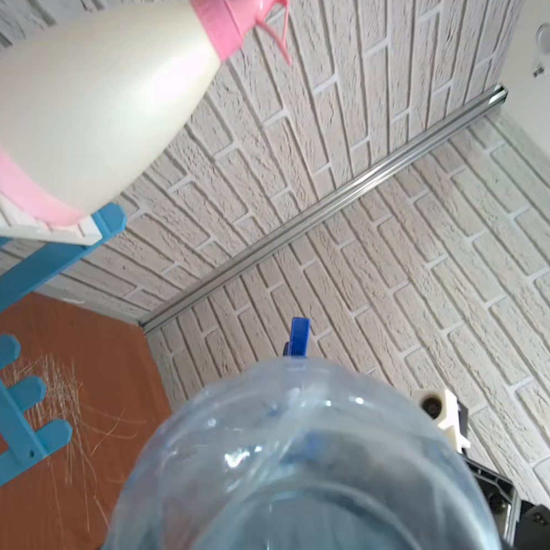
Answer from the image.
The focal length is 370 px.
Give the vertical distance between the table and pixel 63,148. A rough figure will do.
325 millimeters
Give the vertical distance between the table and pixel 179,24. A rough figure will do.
406 millimeters
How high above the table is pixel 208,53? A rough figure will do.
412 millimeters
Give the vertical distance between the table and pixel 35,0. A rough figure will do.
299 millimeters
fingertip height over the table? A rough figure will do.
375 millimeters
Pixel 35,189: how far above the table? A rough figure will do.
298 millimeters
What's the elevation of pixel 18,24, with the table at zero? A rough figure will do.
272 millimeters
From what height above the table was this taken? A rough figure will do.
409 millimeters
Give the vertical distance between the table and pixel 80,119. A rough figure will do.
341 millimeters
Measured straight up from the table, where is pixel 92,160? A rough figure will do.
331 millimeters
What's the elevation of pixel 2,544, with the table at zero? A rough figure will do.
0 millimeters
